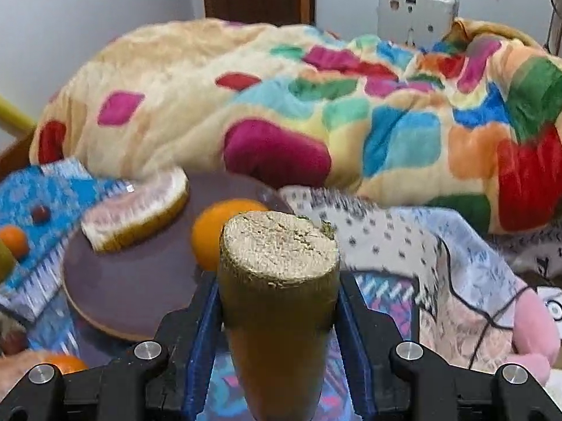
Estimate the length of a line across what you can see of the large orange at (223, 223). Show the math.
Real size ≈ 5.4 cm
Opposite edges: (195, 257), (244, 199)
Size in the image = √((244 - 195)² + (257 - 199)²) = 76 px
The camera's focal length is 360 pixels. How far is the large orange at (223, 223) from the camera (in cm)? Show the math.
Distance = focal length × real size / size in the image = 360 × 5.4 / 76 = 25.6 cm
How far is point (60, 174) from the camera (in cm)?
51.0
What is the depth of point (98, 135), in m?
0.609
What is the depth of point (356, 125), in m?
0.523
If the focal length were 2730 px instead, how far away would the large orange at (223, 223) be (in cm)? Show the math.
Distance = focal length × real size / size in the image = 2730 × 5.4 / 76 = 194.0 cm
